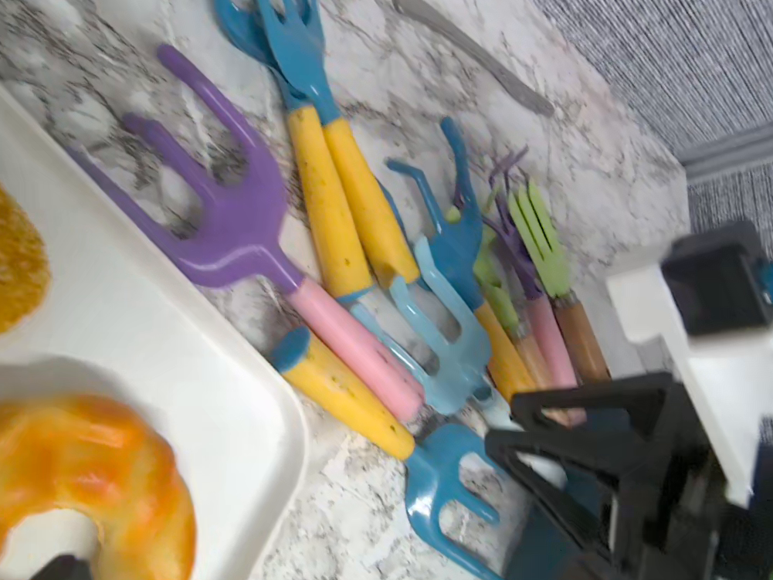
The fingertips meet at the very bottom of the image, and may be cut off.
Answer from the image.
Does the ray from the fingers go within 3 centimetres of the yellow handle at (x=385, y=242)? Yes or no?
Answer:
no
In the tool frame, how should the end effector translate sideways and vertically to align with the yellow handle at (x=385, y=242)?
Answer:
right 4.1 centimetres and down 2.9 centimetres
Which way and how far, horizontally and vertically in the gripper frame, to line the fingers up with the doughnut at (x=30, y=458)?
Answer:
left 9.3 centimetres and down 3.5 centimetres
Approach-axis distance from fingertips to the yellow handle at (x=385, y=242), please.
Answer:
22.0 centimetres
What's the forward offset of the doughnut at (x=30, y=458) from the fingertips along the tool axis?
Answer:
6.4 centimetres
